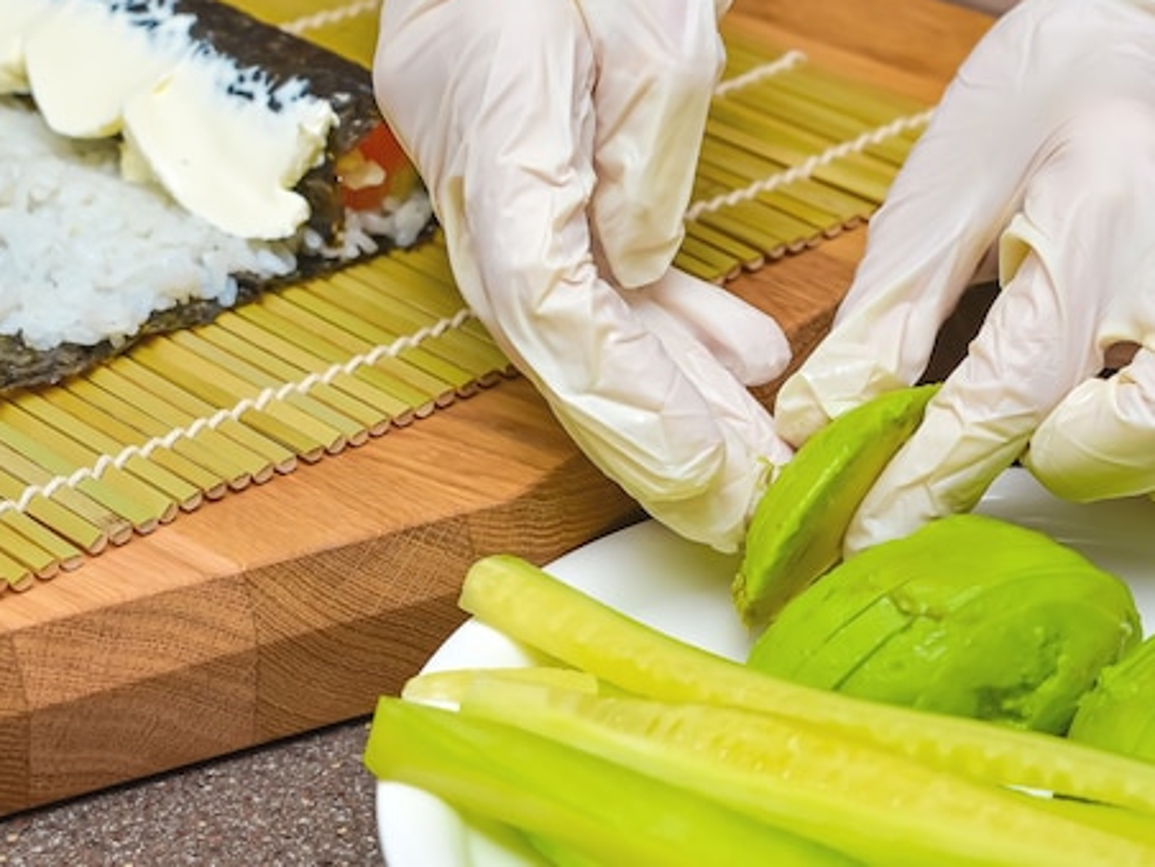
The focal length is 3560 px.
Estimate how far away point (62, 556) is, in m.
0.801
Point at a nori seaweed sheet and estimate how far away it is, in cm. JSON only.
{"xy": [192, 3], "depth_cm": 97.8}
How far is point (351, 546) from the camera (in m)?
0.811
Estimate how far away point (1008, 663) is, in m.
0.741
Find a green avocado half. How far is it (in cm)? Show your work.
Location: (956, 622)
Edges: (767, 627), (1135, 622)
Span in pixels = √((1135 − 767)² + (627 − 622)²) = 368 px
Actual span ≈ 7.7 cm
Depth = focal length × actual span / span in pixels = 3560 × 7.7 / 368 = 74.5 cm
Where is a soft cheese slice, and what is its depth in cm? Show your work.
Location: (228, 149)
Edges: (129, 101), (305, 200)
Span in pixels = √((305 − 129)² + (200 − 101)²) = 202 px
Actual span ≈ 5.3 cm
Depth = focal length × actual span / span in pixels = 3560 × 5.3 / 202 = 93.4 cm
